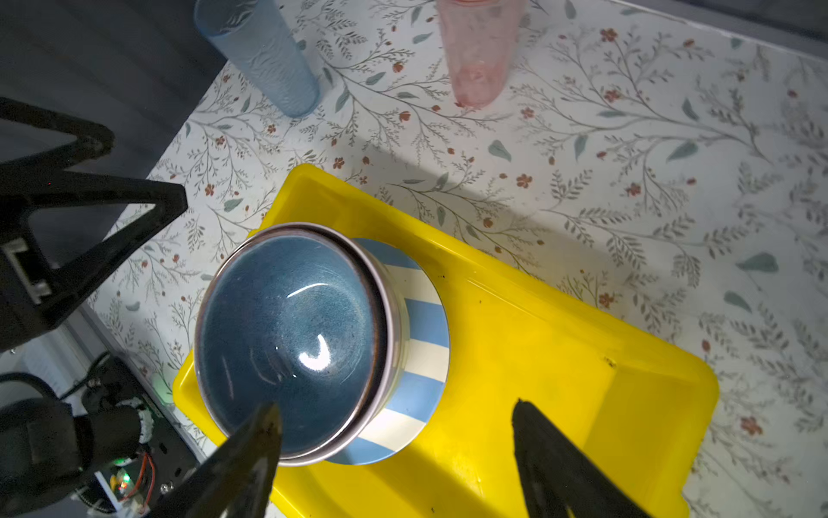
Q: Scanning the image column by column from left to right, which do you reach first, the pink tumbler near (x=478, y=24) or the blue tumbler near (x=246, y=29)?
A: the blue tumbler
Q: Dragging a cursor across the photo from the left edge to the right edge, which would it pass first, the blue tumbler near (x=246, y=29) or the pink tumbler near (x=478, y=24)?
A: the blue tumbler
